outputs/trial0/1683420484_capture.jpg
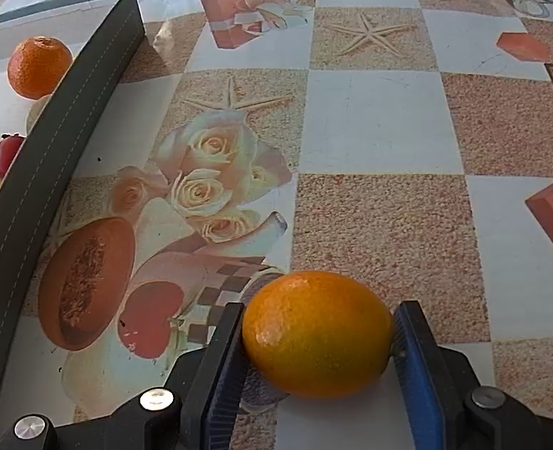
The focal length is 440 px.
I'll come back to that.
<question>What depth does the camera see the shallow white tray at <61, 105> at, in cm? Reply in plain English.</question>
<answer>It's about 16.4 centimeters away.</answer>
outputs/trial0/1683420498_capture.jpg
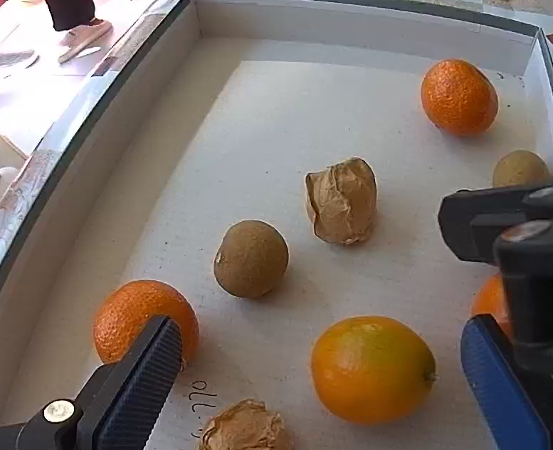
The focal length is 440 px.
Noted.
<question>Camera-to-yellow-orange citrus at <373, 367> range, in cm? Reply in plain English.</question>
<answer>Around 11.2 centimeters.</answer>
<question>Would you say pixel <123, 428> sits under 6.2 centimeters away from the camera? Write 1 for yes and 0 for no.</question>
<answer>0</answer>
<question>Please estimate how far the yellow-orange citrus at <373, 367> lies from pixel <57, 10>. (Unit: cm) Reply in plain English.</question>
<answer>My estimate is 143.4 centimeters.</answer>
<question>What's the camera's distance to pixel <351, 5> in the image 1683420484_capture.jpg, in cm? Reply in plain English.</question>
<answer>23.3 centimeters, roughly.</answer>
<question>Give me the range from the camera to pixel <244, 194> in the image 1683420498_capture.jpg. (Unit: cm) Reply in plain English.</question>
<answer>Depth: 19.0 centimeters.</answer>
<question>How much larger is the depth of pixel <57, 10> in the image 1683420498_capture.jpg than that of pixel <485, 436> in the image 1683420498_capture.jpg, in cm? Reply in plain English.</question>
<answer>100.7 centimeters, approximately.</answer>
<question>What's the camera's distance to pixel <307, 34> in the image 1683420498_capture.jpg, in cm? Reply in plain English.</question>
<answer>Maybe 23.9 centimeters.</answer>
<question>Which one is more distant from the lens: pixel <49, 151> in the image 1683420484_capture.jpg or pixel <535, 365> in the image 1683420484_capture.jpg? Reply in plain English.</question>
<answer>Pixel <49, 151> in the image 1683420484_capture.jpg, it's more distant.</answer>
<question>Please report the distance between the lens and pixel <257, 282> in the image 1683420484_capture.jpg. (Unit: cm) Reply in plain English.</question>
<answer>13.8 centimeters or so.</answer>
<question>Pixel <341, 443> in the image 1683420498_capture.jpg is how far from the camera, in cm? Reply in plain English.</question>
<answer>Roughly 13.2 centimeters from the viewpoint.</answer>
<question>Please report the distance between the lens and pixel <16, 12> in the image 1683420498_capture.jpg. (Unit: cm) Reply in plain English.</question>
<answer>Maybe 140.1 centimeters.</answer>
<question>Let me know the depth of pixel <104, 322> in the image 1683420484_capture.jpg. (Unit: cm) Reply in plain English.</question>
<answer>Its depth is about 13.5 centimeters.</answer>
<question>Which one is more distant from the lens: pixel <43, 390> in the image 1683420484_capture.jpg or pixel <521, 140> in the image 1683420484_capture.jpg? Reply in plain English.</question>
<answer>Pixel <521, 140> in the image 1683420484_capture.jpg is further away.</answer>
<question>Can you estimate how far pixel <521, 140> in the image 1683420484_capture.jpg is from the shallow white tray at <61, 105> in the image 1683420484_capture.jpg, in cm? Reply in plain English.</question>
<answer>The distance is about 19.4 centimeters.</answer>
